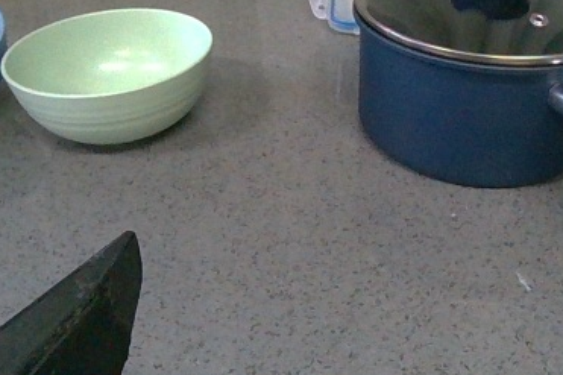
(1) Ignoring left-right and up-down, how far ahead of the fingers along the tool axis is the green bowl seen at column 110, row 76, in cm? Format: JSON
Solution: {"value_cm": 33.7}
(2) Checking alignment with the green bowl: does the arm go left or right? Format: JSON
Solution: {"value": "left"}
